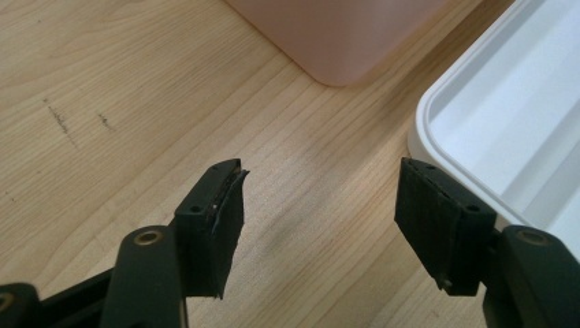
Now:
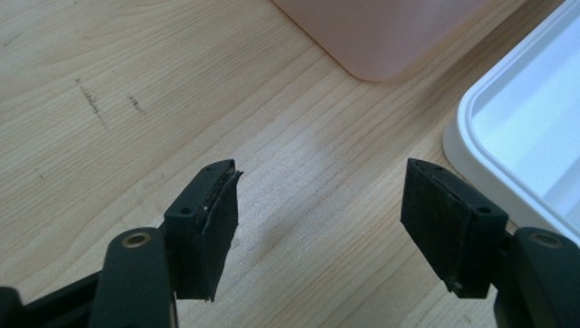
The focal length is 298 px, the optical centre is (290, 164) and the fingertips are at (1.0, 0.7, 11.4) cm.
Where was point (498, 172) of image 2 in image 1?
[456, 173]
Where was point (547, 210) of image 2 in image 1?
[505, 209]
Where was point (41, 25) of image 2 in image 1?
[5, 46]
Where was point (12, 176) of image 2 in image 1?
out of view
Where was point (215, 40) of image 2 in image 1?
[181, 52]
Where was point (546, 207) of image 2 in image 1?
[504, 205]
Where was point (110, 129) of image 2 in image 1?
[80, 148]
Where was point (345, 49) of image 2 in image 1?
[307, 57]
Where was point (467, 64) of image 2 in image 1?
[430, 64]
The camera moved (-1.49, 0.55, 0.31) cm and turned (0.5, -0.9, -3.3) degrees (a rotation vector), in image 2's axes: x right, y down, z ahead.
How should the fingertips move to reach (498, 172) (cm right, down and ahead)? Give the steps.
Same point in image 1: (456, 173)
Lens distortion: small
Corrected for the turn = (456, 173) rotated by (-0.5, 0.9, 3.3) degrees = (461, 185)
Shift in x = 461 − 498 = -37 px
Pixels from centre = 461 − 290 = 171 px
Depth = (focal length × move right − pixels from centre × move ahead) / shift = (298 × (-1.49) − 171 × 0.31) / (-37) = (-444.02 − 53.01) / (-37) = -497.03 / (-37) = 13.4 cm
Right of the camera ≈ 9.5 cm
Down from the camera ≈ 0.4 cm
Offset = (right, down, depth) − fingertips = (9.5, 0.4, 13.4) − (1.0, 0.7, 11.4) = (8.5, -0.3, 2.0) cm
Between the fingers? no
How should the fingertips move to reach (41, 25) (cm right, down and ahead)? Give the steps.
Same point in image 1: (5, 46)
Lens distortion: small
Corrected for the turn = (5, 46) rotated by (-0.5, 0.9, 3.3) degrees = (22, 35)
Shift in x = 22 − 41 = -19 px
Pixels from centre = 22 − 290 = -268 px
Depth = (focal length × move right − pixels from centre × move ahead) / shift = (298 × (-1.49) − (-268) × 0.31) / (-19) = (-444.02 − (-83.08)) / (-19) = -360.94 / (-19) = 19.0 cm
Right of the camera ≈ -16.0 cm
Down from the camera ≈ -9.0 cm
Offset = (right, down, depth) − fingertips = (-16.0, -9.0, 19.0) − (1.0, 0.7, 11.4) = (-17.0, -9.7, 7.6) cm
Between the fingers? no
